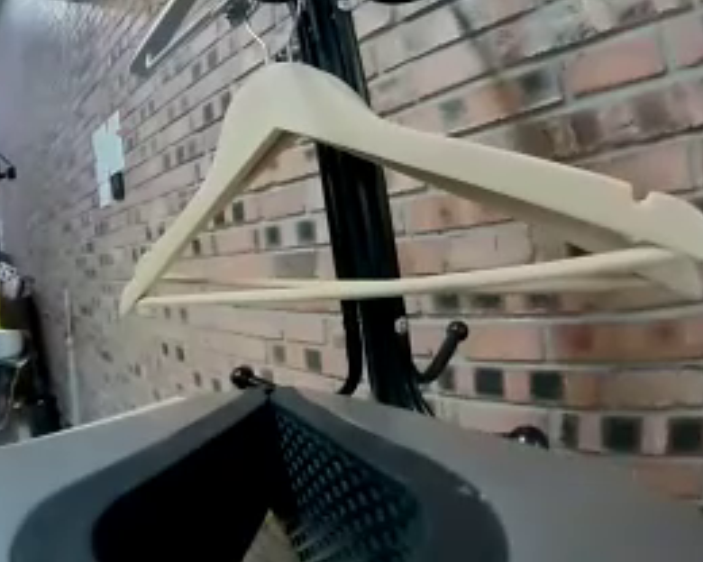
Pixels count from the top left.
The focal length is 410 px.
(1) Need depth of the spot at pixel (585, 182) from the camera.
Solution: 19.1 cm
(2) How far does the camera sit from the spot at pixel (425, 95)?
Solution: 53.4 cm
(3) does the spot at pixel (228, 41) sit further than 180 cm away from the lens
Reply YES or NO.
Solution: NO
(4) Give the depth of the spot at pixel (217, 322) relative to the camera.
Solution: 96.8 cm
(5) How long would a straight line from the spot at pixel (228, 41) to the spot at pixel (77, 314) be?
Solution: 170.6 cm
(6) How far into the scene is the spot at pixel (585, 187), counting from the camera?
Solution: 19.1 cm
